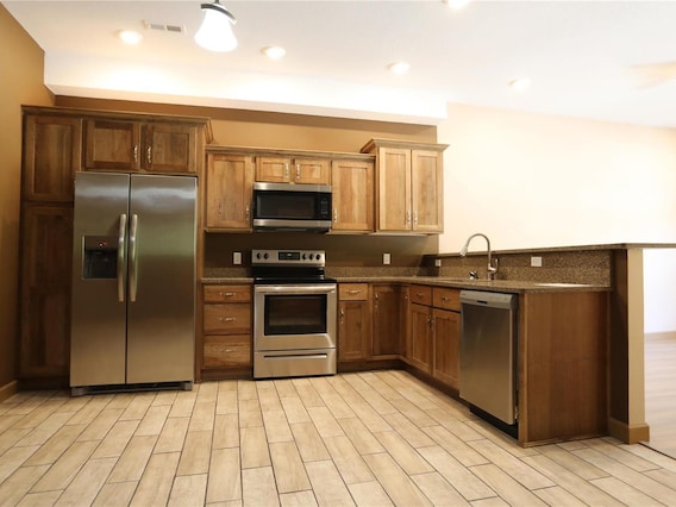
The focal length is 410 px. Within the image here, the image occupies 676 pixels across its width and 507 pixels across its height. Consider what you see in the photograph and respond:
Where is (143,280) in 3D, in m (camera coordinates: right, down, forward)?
(-1.56, 0.21, 3.34)

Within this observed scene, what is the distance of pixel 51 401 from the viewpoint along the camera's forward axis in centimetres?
315

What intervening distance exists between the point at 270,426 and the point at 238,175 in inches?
93.3

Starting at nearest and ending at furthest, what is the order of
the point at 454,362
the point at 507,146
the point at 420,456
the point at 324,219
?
the point at 420,456, the point at 454,362, the point at 324,219, the point at 507,146

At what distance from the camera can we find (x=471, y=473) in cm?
198

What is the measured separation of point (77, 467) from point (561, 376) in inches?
104

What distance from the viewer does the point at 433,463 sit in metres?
2.08

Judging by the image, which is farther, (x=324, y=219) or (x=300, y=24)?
(x=324, y=219)

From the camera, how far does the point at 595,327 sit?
7.89ft

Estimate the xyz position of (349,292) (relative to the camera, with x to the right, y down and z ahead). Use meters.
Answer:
(0.11, 0.38, 3.98)

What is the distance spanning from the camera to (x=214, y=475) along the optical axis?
1.99 meters

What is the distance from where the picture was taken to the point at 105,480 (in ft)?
6.45

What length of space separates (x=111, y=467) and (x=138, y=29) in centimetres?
324

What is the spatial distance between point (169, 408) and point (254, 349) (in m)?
0.91

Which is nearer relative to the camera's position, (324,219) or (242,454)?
(242,454)

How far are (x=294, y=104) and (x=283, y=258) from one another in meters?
1.61

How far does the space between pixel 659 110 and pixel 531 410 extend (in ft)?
16.1

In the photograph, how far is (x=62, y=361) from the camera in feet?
11.2

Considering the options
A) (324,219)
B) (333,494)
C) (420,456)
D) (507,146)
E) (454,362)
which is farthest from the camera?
(507,146)

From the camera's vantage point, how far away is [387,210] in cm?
424

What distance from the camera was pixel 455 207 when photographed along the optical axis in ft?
16.1

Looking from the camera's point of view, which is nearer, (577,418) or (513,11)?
(577,418)

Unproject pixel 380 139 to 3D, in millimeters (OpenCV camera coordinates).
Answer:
(441, -1177, 4201)
